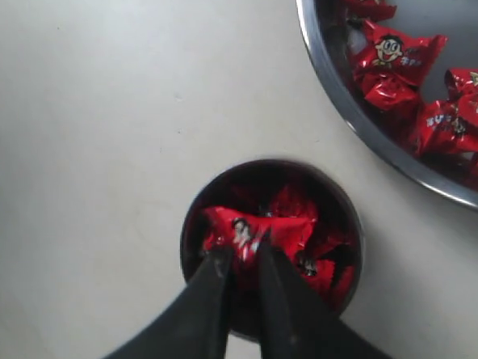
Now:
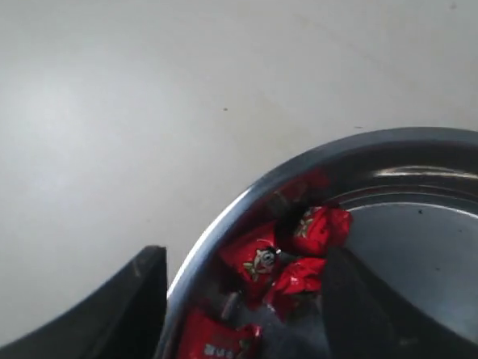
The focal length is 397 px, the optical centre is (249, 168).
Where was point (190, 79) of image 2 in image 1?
out of view
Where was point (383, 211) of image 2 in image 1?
out of view
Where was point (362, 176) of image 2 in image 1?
out of view
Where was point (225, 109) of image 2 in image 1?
out of view
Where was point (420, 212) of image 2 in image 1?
out of view
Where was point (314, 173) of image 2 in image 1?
out of view
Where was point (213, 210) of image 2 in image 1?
out of view
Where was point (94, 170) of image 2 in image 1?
out of view
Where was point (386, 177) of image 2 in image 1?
out of view
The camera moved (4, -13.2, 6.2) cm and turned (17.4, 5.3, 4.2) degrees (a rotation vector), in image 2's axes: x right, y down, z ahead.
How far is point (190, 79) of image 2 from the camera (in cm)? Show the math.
Match in image 1: out of view, so can't triangulate
Estimated depth ≈ 23.9 cm
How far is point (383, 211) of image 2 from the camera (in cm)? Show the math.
Match in image 1: out of view, so can't triangulate
Estimated depth ≈ 20.0 cm
